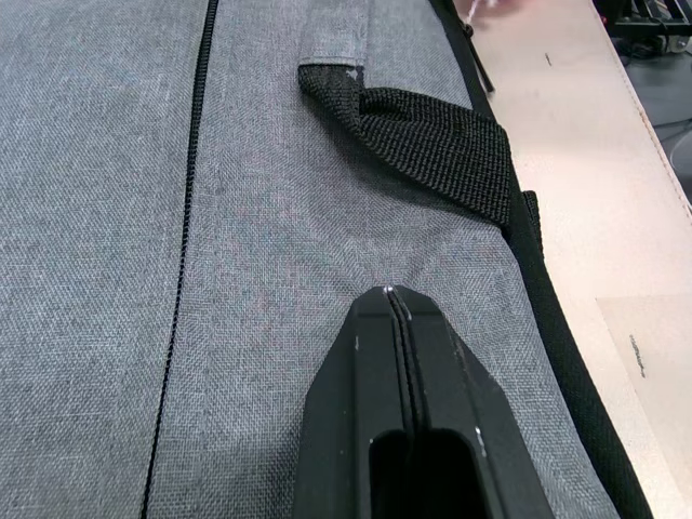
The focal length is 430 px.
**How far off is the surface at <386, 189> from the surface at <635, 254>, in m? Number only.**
0.076

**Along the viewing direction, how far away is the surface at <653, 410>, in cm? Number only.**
9.6

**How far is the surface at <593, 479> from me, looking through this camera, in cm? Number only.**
8.5

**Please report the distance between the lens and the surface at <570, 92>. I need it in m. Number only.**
0.169

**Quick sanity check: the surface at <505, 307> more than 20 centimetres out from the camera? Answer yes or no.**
No

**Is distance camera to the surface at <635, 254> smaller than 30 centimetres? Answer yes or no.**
Yes

